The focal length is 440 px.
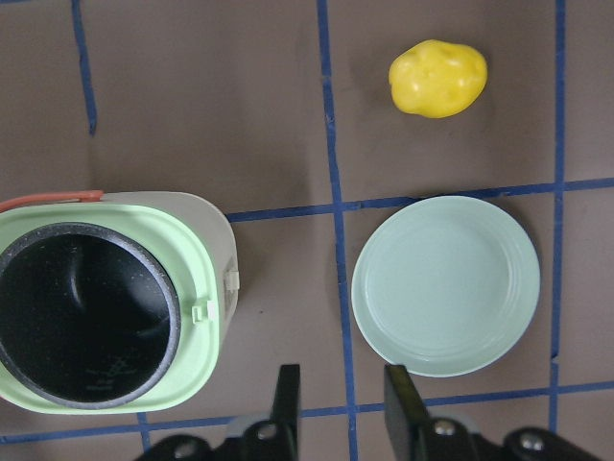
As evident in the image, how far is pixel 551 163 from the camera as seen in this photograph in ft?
1.536

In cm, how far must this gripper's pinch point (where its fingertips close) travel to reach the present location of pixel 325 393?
38.0

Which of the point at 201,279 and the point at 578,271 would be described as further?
the point at 578,271

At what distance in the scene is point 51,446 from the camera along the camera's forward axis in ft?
1.718

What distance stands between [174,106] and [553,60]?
389mm

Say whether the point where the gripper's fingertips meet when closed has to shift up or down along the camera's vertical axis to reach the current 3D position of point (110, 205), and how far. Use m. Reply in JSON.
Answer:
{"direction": "up", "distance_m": 0.076}

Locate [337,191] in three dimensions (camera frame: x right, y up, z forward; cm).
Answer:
(2.6, 3.8, 47.2)

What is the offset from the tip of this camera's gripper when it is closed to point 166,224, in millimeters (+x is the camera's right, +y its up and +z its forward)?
(-111, 62, 143)

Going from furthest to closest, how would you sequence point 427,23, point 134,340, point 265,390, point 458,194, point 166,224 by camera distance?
point 265,390
point 458,194
point 427,23
point 134,340
point 166,224

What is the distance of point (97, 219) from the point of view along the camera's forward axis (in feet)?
0.982

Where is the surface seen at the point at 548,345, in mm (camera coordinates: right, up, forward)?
(270, -135, 507)

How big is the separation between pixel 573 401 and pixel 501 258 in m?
0.206

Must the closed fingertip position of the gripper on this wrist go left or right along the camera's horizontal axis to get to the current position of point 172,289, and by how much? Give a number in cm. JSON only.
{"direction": "left", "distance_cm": 10.6}

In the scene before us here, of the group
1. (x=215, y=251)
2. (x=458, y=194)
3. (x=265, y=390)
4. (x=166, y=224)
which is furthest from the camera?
(x=265, y=390)

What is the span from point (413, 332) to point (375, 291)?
0.066 m

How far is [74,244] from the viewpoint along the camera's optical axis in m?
0.394

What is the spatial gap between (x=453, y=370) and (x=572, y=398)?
0.158 metres

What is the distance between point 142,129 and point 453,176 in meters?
0.328

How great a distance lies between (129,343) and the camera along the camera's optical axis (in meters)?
0.406

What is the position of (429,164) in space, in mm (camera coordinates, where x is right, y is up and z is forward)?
(123, 66, 468)

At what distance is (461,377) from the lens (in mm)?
514

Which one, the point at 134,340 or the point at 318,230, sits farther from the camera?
the point at 318,230

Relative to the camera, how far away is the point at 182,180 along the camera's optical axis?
0.468 meters

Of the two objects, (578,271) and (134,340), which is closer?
(134,340)

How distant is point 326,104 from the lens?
0.455 meters

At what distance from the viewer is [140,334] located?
421 millimetres

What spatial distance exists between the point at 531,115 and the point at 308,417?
41.5 cm
